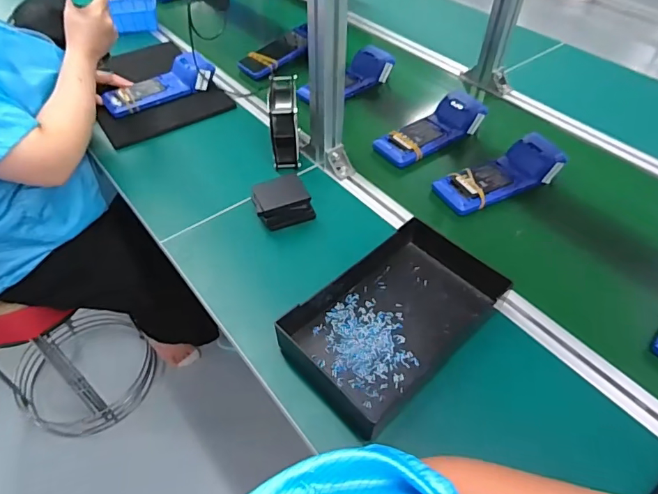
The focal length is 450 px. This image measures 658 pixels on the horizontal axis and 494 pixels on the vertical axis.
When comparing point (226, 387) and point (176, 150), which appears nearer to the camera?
point (176, 150)

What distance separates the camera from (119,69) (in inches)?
40.66

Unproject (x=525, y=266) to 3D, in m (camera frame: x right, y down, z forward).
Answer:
(0.294, 0.029, 0.677)

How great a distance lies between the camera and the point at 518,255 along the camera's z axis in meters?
0.679

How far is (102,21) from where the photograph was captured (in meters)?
0.764

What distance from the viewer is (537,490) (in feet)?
1.029

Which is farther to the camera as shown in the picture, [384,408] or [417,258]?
[417,258]

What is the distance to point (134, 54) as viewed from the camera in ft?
3.439

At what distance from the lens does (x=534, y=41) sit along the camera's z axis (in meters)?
1.247

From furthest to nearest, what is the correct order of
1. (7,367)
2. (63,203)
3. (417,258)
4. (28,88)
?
(7,367) > (63,203) > (28,88) > (417,258)

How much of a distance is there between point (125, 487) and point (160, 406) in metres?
0.215

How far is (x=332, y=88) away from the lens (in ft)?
2.251

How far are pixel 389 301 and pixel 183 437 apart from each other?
962 millimetres

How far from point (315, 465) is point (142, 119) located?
0.775 meters

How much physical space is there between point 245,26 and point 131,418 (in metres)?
1.228

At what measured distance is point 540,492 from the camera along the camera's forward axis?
0.312 metres

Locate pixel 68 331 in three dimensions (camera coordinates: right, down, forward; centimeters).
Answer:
(-78.1, 25.2, 135.1)

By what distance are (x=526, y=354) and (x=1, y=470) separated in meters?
1.327

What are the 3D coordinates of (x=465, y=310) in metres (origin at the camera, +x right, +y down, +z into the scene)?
(0.177, 0.082, 0.586)

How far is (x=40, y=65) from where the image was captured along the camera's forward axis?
766 mm

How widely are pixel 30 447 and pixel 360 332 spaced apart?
3.707 feet

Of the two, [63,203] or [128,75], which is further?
[128,75]

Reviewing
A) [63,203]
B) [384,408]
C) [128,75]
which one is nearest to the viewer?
[384,408]
